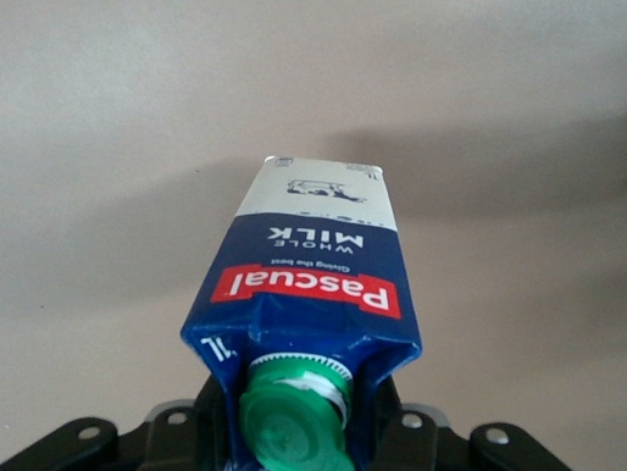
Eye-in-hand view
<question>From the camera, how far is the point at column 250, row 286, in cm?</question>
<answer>14.9 centimeters</answer>
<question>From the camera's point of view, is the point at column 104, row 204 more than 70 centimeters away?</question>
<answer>no</answer>
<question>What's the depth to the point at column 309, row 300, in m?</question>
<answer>0.143 meters</answer>
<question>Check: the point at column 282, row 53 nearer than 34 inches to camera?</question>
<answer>yes</answer>
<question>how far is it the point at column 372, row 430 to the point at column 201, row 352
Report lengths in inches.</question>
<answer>2.1 inches</answer>
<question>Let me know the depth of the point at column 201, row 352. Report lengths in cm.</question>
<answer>13.5 centimeters</answer>
